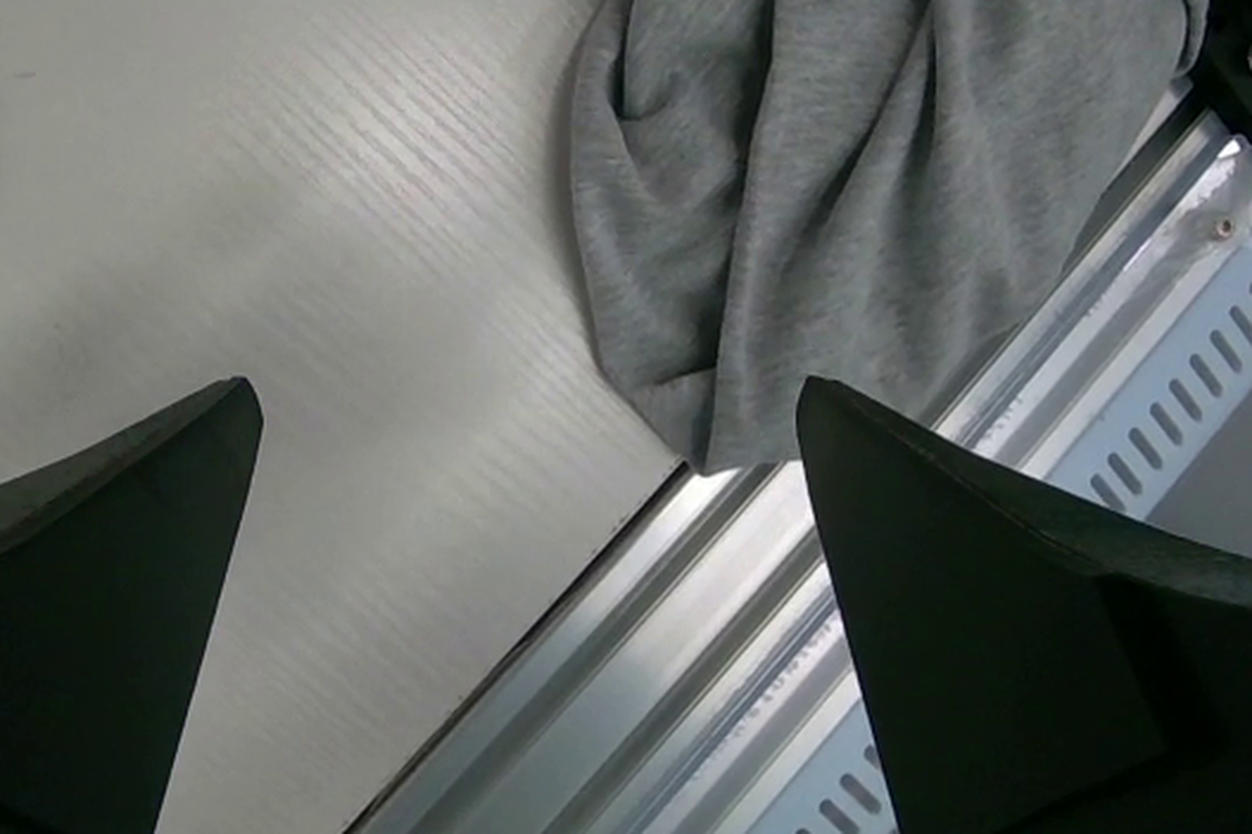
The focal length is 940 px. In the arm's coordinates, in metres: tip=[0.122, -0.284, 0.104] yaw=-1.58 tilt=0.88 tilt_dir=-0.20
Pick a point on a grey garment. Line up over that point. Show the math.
Grey garment: at (901, 15)
Spot straight below the gripper: (450, 347)
Gap right in the image ≈ 0.110 m
Gap up in the image ≈ 0.083 m
Image right, in the arm's axes = (cos(yaw), sin(yaw)) = (cos(-1.58), sin(-1.58)) = (-0.009, -1.000)
Image up, in the arm's axes = (-sin(yaw), cos(yaw)) = (1.000, -0.009)
Move = gap right × image right + gap up × image up = 0.110 × (-0.009, -1.000) + 0.083 × (1.000, -0.009) = (0.082, -0.111) m
Target = tip + move = (0.122, -0.284) + (0.082, -0.111) = (0.204, -0.395) m
Length of the move = √(0.082² + (-0.111)²) = 0.138 m
Already lined up (within 0.02 m)? 0.138 ≥ 0.02, so no
